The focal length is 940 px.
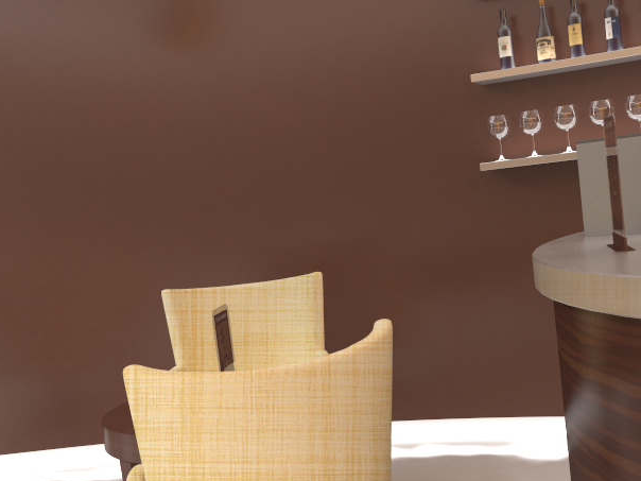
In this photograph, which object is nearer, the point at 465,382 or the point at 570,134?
the point at 570,134

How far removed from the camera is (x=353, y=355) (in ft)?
7.46

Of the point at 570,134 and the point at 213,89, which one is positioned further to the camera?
the point at 213,89

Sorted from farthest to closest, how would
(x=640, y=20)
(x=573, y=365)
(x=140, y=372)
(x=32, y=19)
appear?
1. (x=32, y=19)
2. (x=640, y=20)
3. (x=573, y=365)
4. (x=140, y=372)

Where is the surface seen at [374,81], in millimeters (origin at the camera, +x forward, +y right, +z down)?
(4908, 277, -822)

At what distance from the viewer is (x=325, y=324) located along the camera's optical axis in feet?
16.7

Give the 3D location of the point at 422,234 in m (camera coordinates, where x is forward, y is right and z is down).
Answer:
(4.91, 0.53, -0.03)

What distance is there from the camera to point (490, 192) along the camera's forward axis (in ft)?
15.7

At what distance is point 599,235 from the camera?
3334 mm

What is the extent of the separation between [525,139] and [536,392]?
128 centimetres

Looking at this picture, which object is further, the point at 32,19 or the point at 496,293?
the point at 32,19

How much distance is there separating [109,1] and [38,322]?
181 cm

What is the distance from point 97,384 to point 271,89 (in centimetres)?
191

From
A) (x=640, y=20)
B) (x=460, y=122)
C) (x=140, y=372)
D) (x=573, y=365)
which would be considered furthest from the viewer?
(x=460, y=122)

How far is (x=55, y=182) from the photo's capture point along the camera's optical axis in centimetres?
519

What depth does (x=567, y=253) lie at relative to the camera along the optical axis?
286 cm

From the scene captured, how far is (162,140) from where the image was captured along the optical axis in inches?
202

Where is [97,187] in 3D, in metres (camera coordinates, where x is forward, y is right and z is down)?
(5.18, -1.23, -0.29)

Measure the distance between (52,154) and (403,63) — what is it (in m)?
1.98

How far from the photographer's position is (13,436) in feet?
17.3

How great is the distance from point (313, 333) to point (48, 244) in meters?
1.85

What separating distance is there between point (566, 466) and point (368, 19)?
2.41 metres

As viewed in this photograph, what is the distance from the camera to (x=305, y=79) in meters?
4.99
